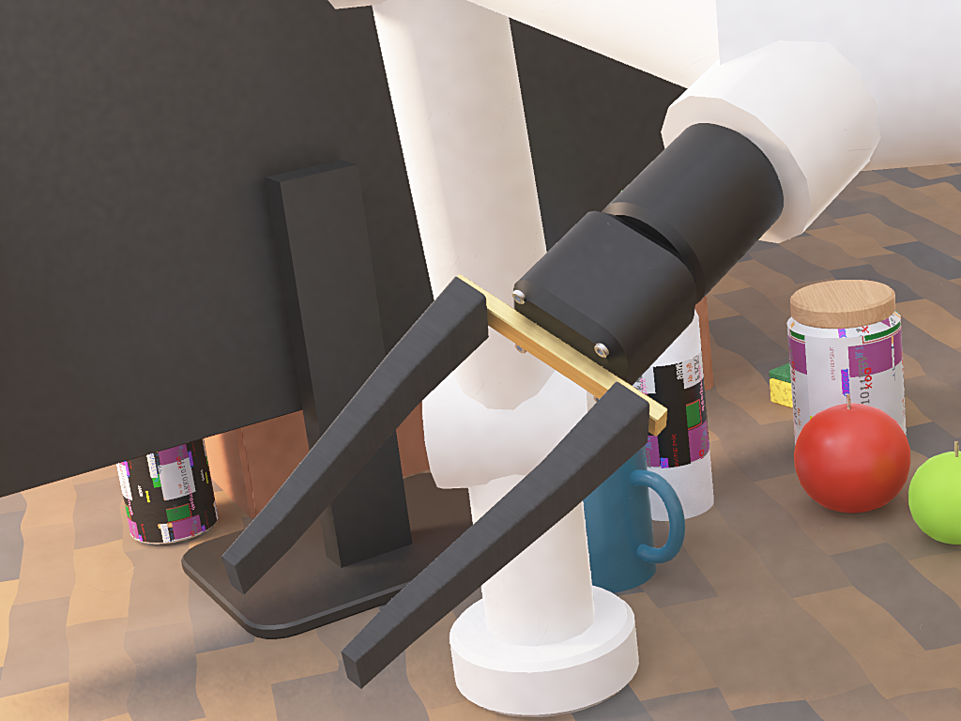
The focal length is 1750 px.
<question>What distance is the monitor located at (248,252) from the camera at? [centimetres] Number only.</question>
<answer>113.6</answer>
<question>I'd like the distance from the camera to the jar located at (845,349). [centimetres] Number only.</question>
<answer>123.6</answer>
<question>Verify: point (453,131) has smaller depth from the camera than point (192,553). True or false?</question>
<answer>True</answer>
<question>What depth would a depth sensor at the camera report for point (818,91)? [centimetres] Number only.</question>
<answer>59.7</answer>
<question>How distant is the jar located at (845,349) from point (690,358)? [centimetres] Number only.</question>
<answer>12.2</answer>
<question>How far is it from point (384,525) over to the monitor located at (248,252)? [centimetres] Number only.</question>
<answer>21.3</answer>
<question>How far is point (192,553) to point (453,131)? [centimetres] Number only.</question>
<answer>51.0</answer>
